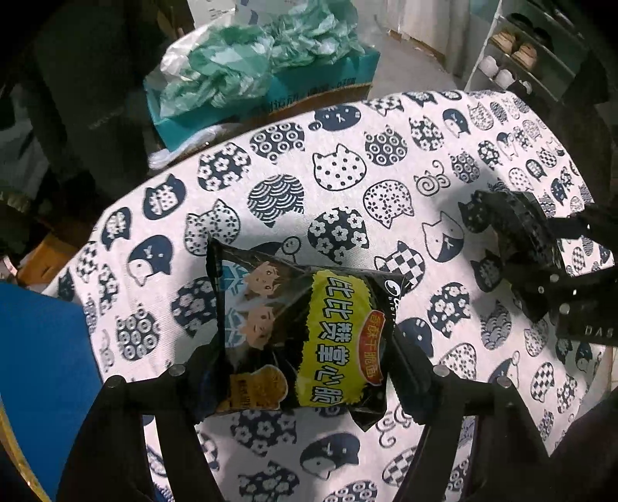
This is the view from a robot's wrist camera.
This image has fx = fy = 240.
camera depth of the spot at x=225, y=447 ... 10.7 cm.
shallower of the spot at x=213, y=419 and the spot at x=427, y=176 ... The spot at x=213, y=419.
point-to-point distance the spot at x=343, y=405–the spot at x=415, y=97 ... 26.2 cm.
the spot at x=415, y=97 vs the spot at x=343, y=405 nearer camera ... The spot at x=343, y=405.
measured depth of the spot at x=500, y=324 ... 14.0 cm.
